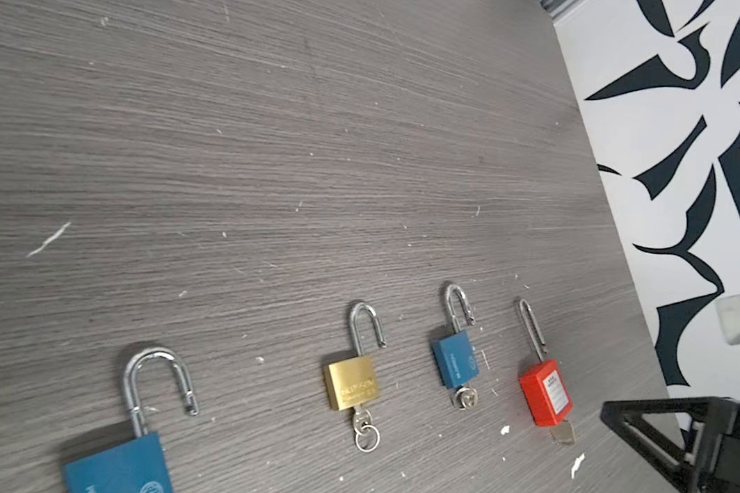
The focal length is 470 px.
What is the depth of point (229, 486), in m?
0.239
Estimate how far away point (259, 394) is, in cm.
26.3
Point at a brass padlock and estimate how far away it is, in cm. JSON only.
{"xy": [350, 375], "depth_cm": 29.5}
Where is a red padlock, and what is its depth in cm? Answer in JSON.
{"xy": [545, 389], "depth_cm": 41.5}
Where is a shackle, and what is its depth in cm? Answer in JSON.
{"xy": [359, 306], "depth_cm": 32.3}
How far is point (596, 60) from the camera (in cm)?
73.4
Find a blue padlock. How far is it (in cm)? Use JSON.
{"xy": [453, 349], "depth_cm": 35.7}
